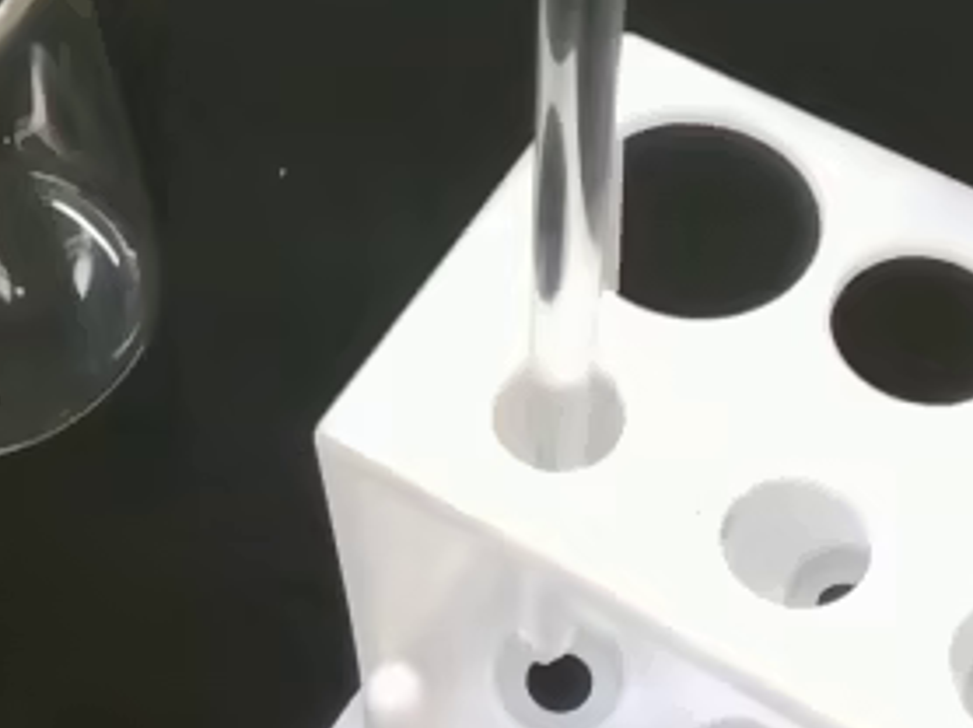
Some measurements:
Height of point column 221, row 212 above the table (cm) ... 0.0
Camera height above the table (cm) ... 30.7
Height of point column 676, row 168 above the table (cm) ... 8.3
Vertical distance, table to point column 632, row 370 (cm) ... 8.8
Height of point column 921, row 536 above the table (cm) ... 8.8
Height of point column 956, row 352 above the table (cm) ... 8.0
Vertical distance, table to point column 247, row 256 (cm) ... 0.0
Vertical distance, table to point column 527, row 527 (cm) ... 8.8
